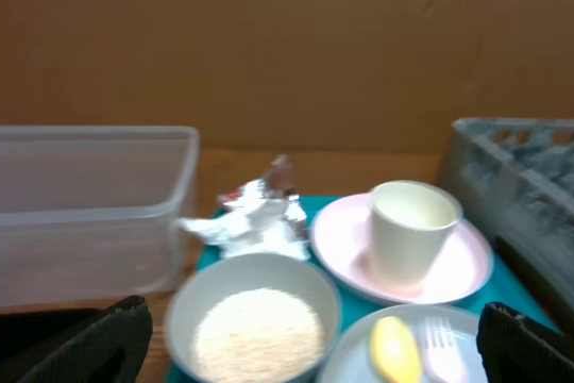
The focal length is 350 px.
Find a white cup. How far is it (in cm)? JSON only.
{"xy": [415, 209], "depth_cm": 33.6}
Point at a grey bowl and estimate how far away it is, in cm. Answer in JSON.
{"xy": [252, 271], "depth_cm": 29.8}
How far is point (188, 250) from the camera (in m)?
0.361
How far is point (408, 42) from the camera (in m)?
0.555
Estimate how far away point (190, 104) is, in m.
0.576
